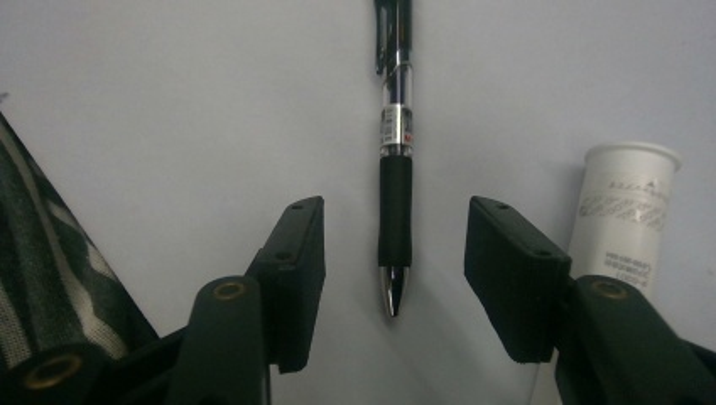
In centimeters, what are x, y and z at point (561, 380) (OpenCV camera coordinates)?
(3.9, 3.4, 6.9)

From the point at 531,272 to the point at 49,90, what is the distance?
7.22 inches

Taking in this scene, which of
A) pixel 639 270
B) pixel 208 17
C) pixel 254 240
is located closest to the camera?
pixel 639 270

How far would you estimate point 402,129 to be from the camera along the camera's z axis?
0.13 meters

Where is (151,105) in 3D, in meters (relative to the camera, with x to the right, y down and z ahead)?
(-0.082, -0.038, 0.144)

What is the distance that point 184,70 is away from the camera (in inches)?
5.80

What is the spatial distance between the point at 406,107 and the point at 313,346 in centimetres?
9.0

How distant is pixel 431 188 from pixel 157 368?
3.99 inches

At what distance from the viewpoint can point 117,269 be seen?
0.13 meters

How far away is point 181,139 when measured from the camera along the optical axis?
141 mm

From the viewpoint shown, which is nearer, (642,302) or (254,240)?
(642,302)

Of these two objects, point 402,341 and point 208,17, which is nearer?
point 402,341

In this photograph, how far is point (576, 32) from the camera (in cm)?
15.1

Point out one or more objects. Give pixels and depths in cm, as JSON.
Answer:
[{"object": "black pen", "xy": [397, 193], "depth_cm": 12.5}, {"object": "white tube", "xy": [630, 210], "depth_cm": 11.0}]

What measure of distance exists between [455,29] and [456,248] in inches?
3.57

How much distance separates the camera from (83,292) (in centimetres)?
15.8

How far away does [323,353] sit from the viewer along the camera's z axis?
0.12 metres

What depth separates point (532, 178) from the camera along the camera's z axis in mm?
136
